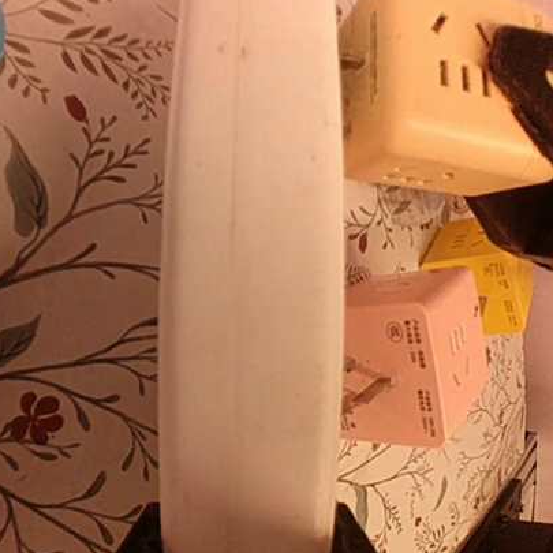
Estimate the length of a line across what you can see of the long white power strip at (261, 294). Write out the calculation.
Physical size ~ 3.0 cm
Opposite edges: (160, 294), (343, 294)
Size in pixels = 343 - 160 = 183 px
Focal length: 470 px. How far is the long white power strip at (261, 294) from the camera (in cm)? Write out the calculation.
Depth = focal length * physical size / size in pixels = 470 * 3.0 / 183 = 7.7 cm
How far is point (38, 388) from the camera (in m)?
0.118
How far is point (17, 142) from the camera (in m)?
0.119
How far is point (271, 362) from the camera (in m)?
0.073
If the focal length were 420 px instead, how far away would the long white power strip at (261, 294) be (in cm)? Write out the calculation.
Depth = focal length * physical size / size in pixels = 420 * 3.0 / 183 = 6.9 cm
